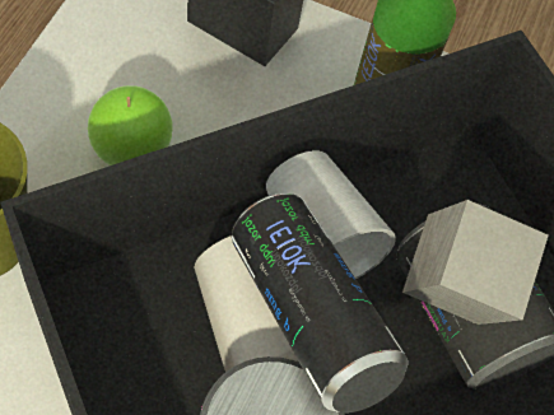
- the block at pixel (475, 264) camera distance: 593 mm
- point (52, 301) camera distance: 692 mm
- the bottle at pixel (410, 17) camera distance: 695 mm
